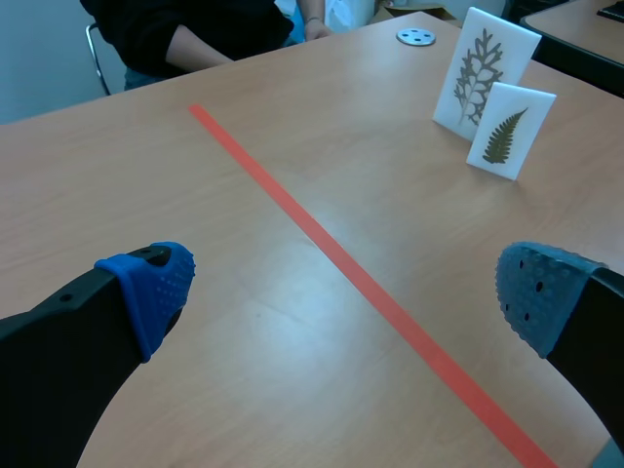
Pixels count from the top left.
The z-distance from the camera to pixel (539, 142) is five hundred thirty-two millimetres.
The range from the camera to pixel (2, 312) is three hundred thirty-three millimetres.
Along the depth axis, pixel (24, 59) lies beyond pixel (155, 326) by seven hundred thirty millimetres.
The depth of pixel (412, 84) is six hundred twenty millimetres.
From the lens, pixel (417, 233) is about four hundred twelve millimetres away.
Along the camera's viewing axis, pixel (253, 216) is four hundred eighteen millimetres out.
